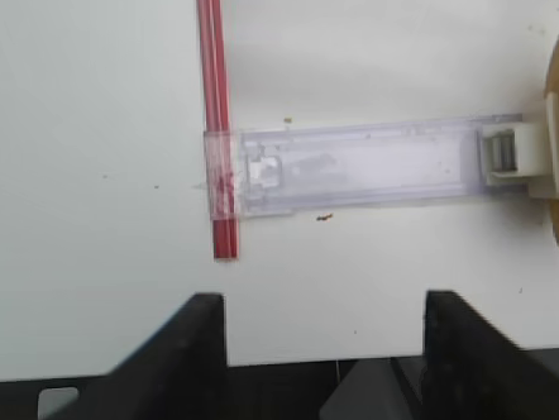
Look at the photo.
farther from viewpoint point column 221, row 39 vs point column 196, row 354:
Point column 221, row 39
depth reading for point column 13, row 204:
28 cm
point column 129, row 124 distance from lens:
28 cm
